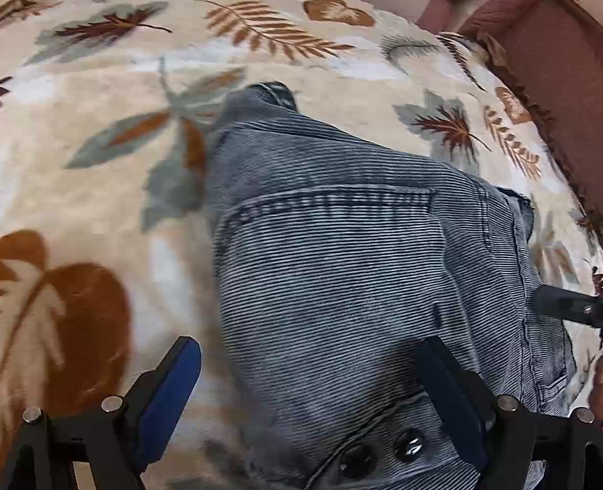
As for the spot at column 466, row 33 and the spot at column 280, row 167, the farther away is the spot at column 466, row 33.
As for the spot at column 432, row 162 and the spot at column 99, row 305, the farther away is the spot at column 432, row 162.
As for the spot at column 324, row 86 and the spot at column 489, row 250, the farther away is the spot at column 324, row 86.
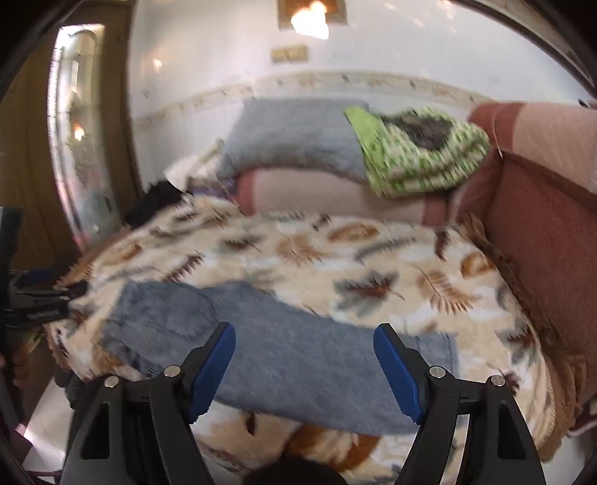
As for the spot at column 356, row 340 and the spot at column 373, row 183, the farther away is the spot at column 373, row 183.
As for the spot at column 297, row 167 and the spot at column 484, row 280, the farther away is the spot at column 297, row 167.
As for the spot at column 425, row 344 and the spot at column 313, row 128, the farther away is the spot at column 313, row 128.
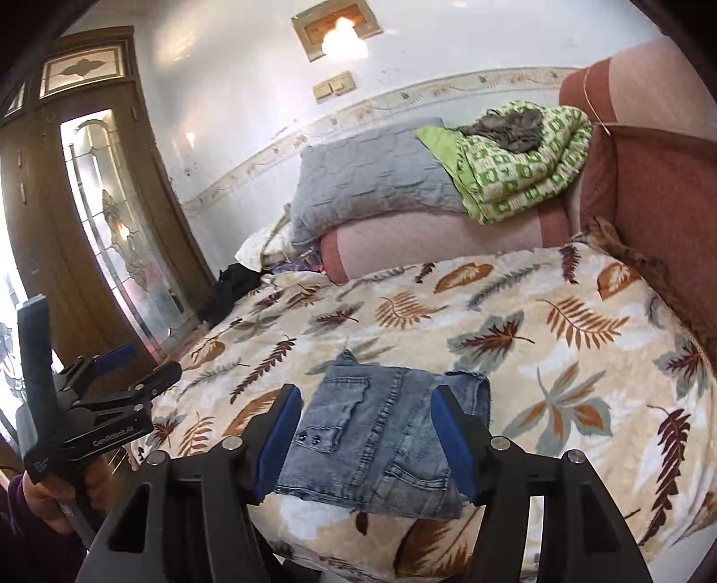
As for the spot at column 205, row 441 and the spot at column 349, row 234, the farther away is the spot at column 349, row 234.
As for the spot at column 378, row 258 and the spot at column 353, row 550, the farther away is the spot at column 378, row 258.
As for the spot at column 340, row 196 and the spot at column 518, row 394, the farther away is the spot at column 340, row 196.
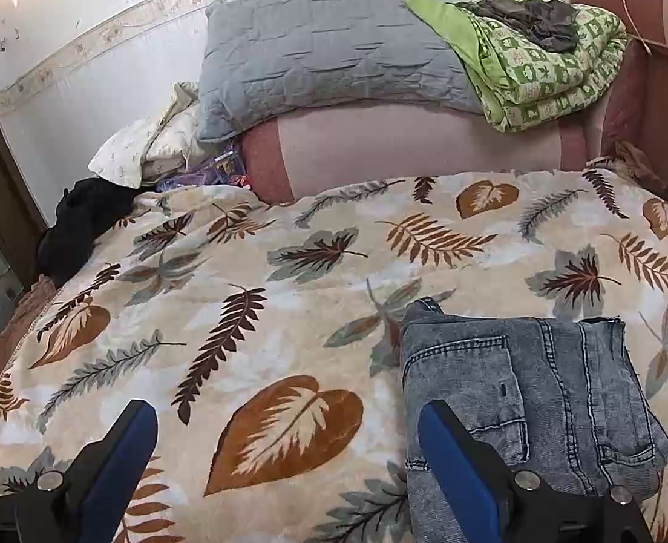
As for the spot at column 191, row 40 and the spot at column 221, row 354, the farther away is the spot at column 191, row 40.
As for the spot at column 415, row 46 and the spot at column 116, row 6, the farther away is the spot at column 116, row 6.
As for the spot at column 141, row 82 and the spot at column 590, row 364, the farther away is the spot at column 141, row 82.
